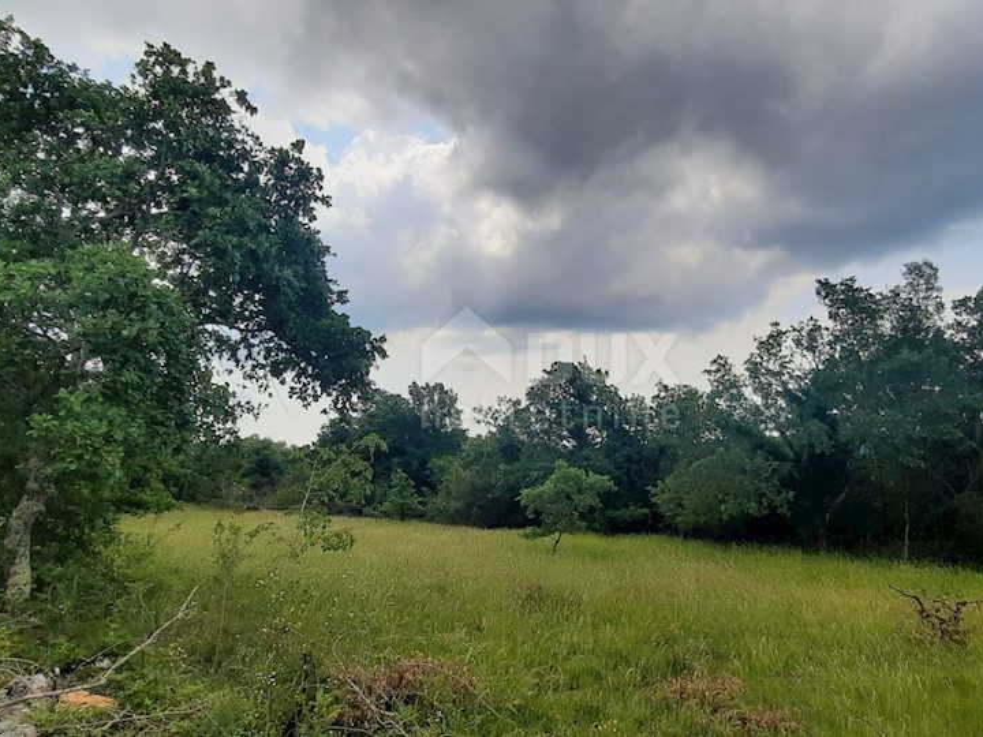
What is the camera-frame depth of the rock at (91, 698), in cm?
428.5
